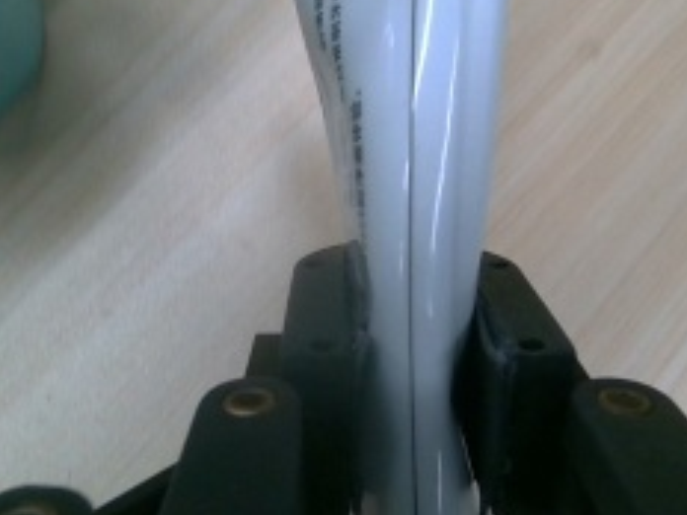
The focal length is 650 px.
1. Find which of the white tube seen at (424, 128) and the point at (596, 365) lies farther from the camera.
The point at (596, 365).
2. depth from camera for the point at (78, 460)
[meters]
0.138 meters.
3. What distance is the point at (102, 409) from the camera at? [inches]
5.5 inches.
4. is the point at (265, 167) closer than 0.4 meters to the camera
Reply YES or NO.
YES.
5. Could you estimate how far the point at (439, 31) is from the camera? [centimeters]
7.6 centimeters.
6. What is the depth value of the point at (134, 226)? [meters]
0.147 meters.
